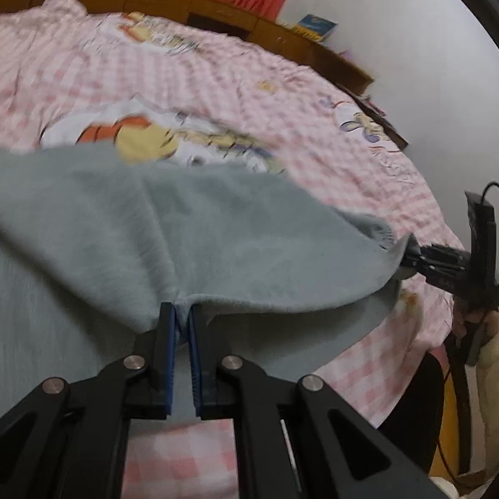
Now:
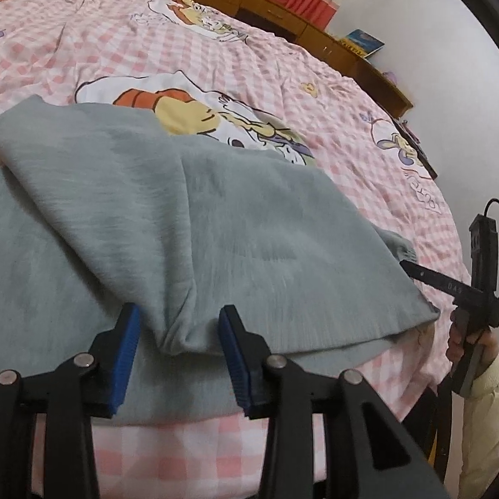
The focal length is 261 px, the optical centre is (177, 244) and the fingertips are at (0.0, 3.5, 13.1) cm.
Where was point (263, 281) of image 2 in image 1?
[242, 283]
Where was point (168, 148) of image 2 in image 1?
[133, 179]
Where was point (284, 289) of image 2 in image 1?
[263, 287]
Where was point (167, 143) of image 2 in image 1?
[132, 175]
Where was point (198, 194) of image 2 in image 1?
[167, 215]
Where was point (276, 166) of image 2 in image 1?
[236, 177]
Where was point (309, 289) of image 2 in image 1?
[287, 283]
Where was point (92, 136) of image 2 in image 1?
[61, 180]
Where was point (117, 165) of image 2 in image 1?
[88, 203]
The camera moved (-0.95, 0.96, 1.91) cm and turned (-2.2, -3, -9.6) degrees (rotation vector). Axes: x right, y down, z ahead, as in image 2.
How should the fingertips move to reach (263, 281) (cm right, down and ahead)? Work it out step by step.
In image 1: (242, 283)
Lens distortion: too large to triangulate
Estimated depth ≈ 15.9 cm
Right of the camera ≈ 5.5 cm
Down from the camera ≈ 2.4 cm
From the fingertips = (right, down, depth) - fingertips = (5.5, 2.4, 15.9) - (0.0, 3.5, 13.1) = (5.5, -1.1, 2.8) cm
If I closed now, would that point be between the fingertips? no
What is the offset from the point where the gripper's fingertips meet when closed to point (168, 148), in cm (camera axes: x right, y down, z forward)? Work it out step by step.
In image 1: (133, 179)
Lens distortion: too large to triangulate
Estimated depth ≈ 16.5 cm
Right of the camera ≈ -0.6 cm
Down from the camera ≈ -6.4 cm
From the fingertips = (right, down, depth) - fingertips = (-0.6, -6.4, 16.5) - (0.0, 3.5, 13.1) = (-0.6, -9.9, 3.4) cm
If I closed now, would that point be between the fingertips? no
